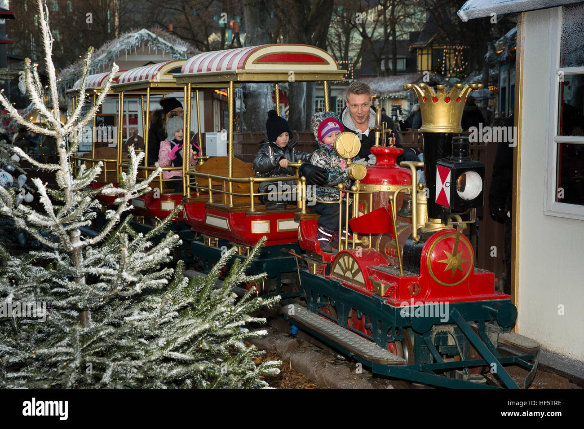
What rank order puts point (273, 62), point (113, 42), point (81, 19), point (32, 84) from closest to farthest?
point (32, 84) → point (273, 62) → point (113, 42) → point (81, 19)

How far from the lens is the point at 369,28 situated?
158 feet

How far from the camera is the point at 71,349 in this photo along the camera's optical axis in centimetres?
310

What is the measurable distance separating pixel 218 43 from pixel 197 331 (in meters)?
39.7

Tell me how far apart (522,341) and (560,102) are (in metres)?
1.98

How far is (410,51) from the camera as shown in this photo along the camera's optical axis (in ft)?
190

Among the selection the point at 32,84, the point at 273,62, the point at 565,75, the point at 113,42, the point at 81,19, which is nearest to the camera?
the point at 32,84

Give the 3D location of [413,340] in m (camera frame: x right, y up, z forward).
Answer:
(0.87, -0.90, 4.56)

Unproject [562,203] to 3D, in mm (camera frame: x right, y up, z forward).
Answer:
(2211, 94, 5230)

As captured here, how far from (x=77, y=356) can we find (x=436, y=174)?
2.55 metres

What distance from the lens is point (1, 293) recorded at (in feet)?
11.5

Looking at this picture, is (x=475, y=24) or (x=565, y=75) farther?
(x=475, y=24)

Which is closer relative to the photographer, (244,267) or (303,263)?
(244,267)

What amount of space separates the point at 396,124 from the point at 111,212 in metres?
19.3

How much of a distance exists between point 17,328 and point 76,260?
0.51 metres

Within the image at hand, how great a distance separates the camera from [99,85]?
1112cm

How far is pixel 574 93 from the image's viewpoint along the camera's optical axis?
5.14m

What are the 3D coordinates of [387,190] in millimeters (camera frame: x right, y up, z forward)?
(757, 195, 5098)

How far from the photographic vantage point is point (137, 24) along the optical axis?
4256 cm

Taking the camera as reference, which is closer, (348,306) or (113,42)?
(348,306)

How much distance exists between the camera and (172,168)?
781 cm

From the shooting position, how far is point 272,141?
24.4 feet

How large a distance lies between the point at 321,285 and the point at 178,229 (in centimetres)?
403
